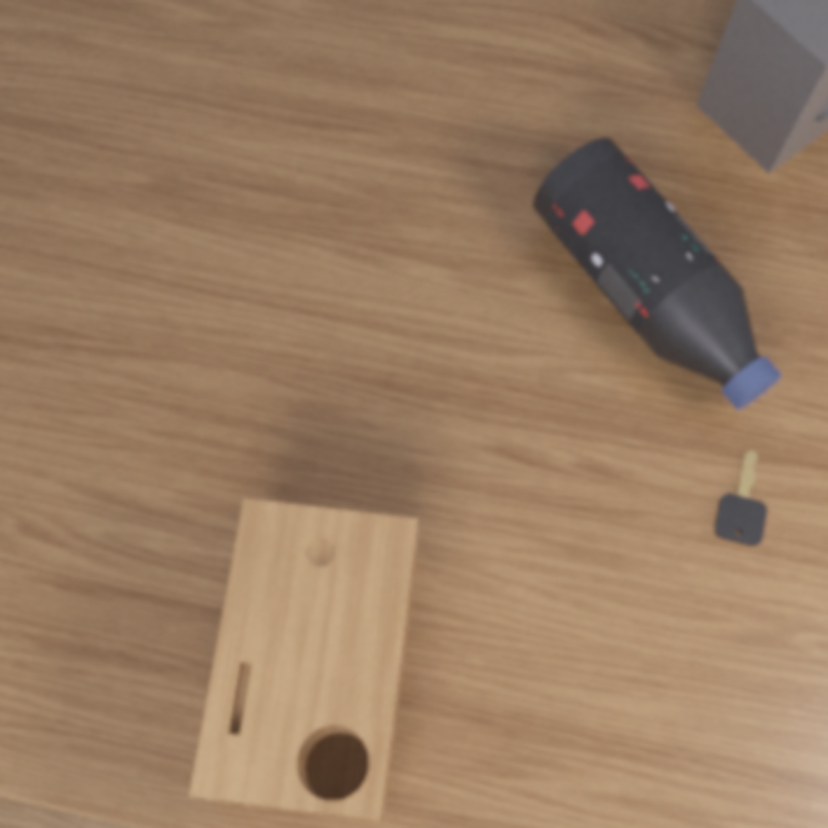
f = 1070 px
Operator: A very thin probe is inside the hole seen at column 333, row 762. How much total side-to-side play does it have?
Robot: approximately 0.033m
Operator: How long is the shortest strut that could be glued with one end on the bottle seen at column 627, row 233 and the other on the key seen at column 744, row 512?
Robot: approximately 0.025m
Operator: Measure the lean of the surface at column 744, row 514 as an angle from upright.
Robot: approximately 90°
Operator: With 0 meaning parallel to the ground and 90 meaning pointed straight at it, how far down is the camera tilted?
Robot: approximately 69°
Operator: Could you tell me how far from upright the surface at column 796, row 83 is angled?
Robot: approximately 0°
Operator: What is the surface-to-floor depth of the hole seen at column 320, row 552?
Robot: approximately 0.004m
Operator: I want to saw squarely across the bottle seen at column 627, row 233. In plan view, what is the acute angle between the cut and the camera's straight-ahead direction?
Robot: approximately 56°
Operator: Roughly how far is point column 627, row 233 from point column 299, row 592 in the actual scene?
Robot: approximately 0.261m
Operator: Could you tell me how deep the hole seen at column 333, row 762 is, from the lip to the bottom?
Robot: approximately 0.041m
